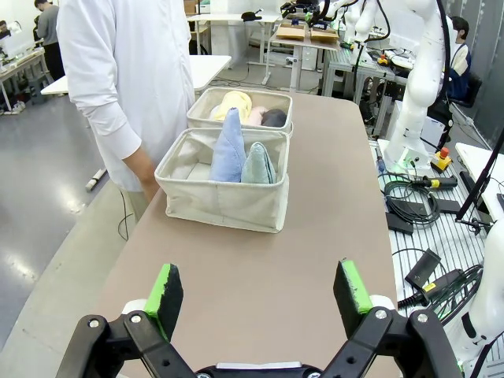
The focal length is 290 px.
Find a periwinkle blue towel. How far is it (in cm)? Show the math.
Position in the image: (228, 161)
Edge pixels: (216, 142), (244, 148)
Apparent size = √((244 − 216)² + (148 − 142)²) = 29 px
Physical size ≈ 6.9 cm
Depth = focal length × physical size ÷ apparent size = 290 × 6.9 ÷ 29 = 69.0 cm
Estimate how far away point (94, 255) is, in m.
1.573
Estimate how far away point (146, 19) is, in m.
0.589
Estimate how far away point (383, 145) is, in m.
1.168
